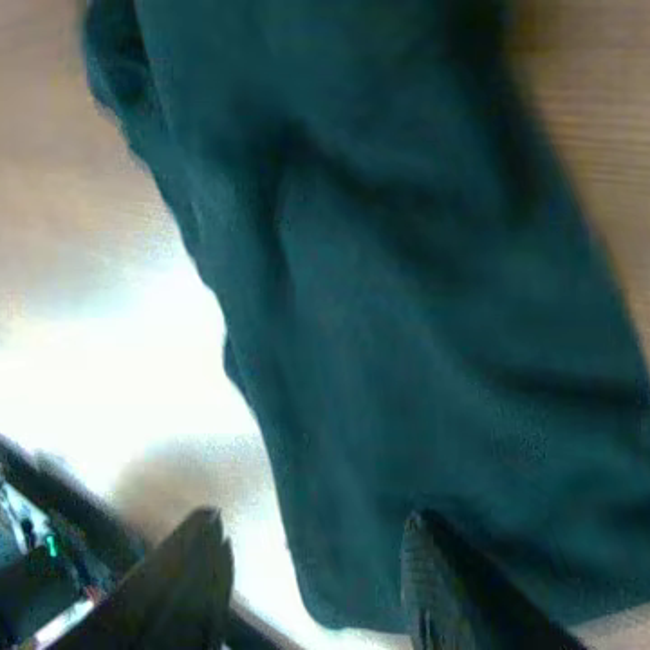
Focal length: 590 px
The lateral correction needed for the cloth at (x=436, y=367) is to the right.
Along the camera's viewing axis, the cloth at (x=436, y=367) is 7.1 inches out.
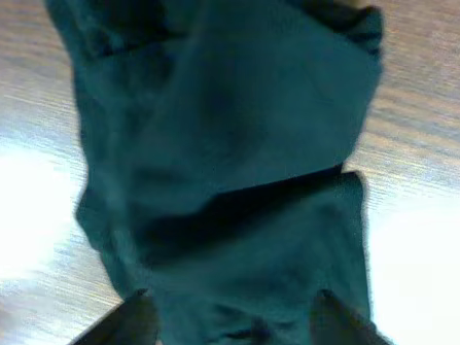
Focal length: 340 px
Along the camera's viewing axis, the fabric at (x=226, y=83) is 7.2 inches out.
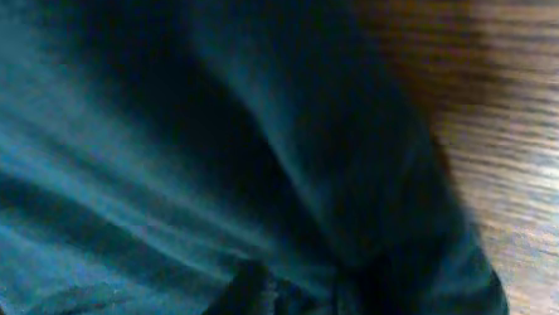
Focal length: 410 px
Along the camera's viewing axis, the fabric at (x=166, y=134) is 3.3 inches out.
